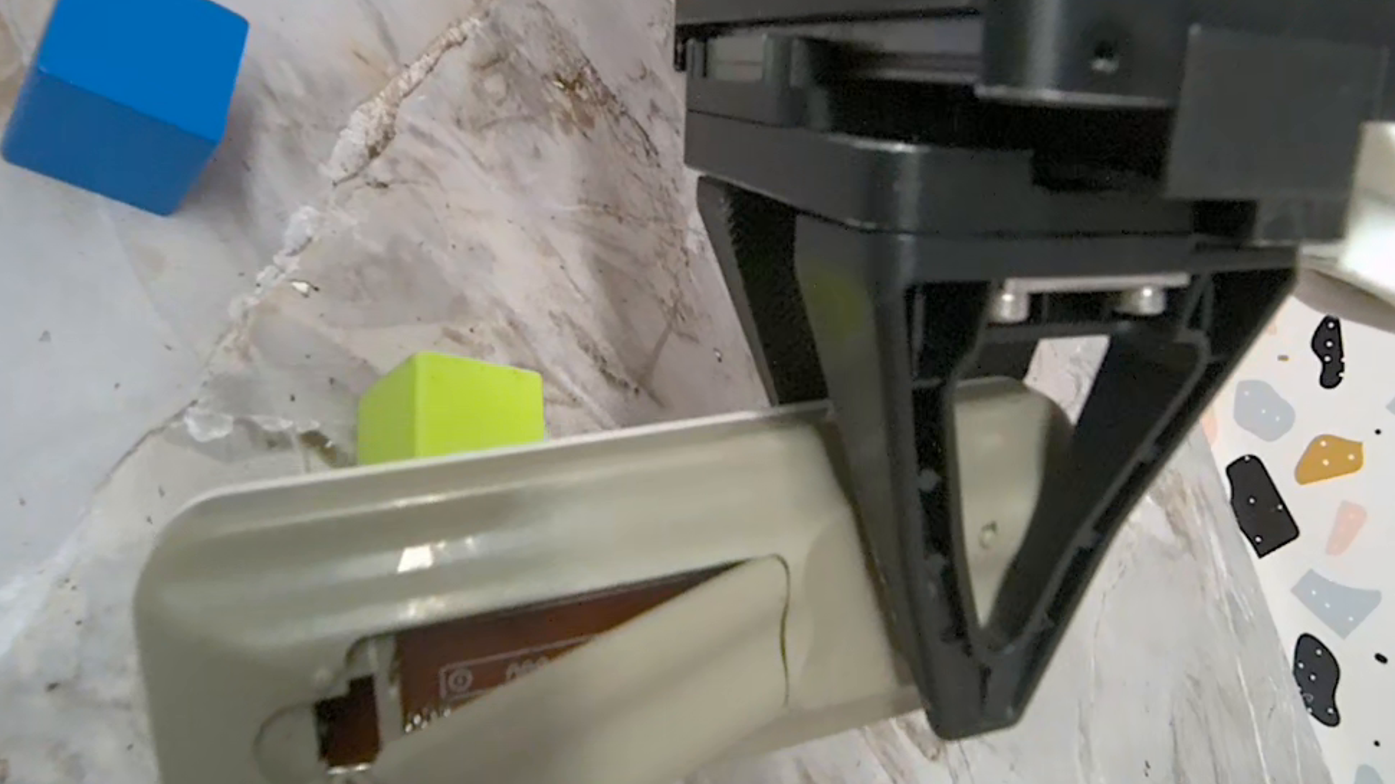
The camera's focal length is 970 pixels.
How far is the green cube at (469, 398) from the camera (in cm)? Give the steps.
Physical size ≈ 3.8 cm
Edges: (356, 415), (543, 388)
Size in the image = √((543 − 356)² + (415 − 388)²) = 189 px
Distance from the camera = focal length × physical size ÷ size in the image = 970 × 3.8 ÷ 189 = 19.5 cm
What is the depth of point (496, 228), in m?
0.26
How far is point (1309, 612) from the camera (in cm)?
60.1
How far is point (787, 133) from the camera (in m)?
0.12
